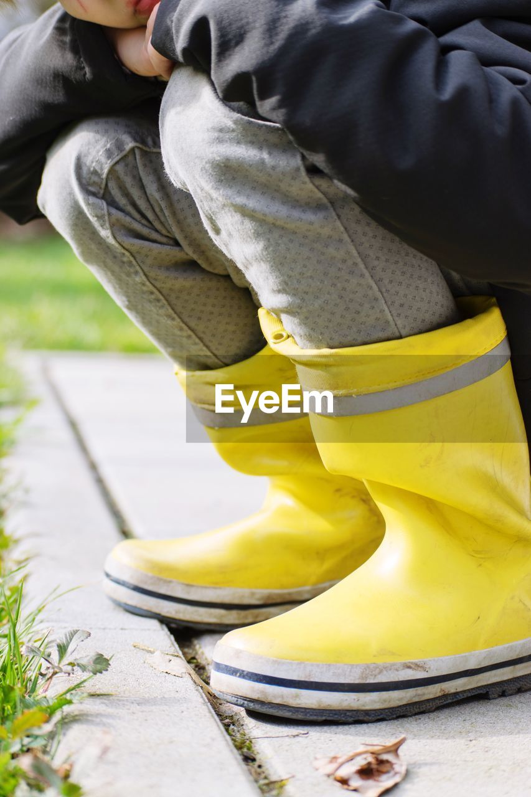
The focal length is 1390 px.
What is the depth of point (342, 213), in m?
0.842
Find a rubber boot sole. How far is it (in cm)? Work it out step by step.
Location: (198, 600)
Endpoints: (105, 591), (328, 588)
Apparent size = sqrt((328 - 105)**2 + (591 - 588)**2) = 223 px
Physical size ~ 16.4 cm
Distance from the camera = focal length * physical size / apparent size = 1390 * 16.4 / 223 = 102.2 cm
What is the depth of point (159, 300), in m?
1.014
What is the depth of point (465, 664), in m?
0.888
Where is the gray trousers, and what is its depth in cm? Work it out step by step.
Location: (230, 233)
Endpoints: (48, 159), (453, 322)
Apparent size = sqrt((453 - 48)**2 + (322 - 159)**2) = 437 px
Physical size ~ 27.4 cm
Distance from the camera = focal length * physical size / apparent size = 1390 * 27.4 / 437 = 87.2 cm
